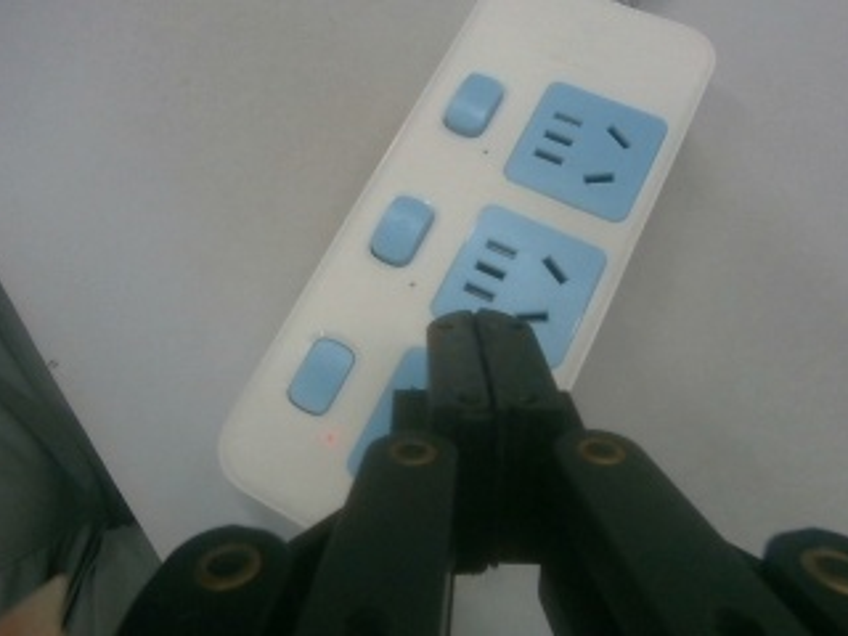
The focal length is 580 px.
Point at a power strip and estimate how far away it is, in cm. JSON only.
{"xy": [526, 215], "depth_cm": 14.7}
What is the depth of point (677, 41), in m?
0.16
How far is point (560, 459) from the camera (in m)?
0.07
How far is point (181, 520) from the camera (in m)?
0.16
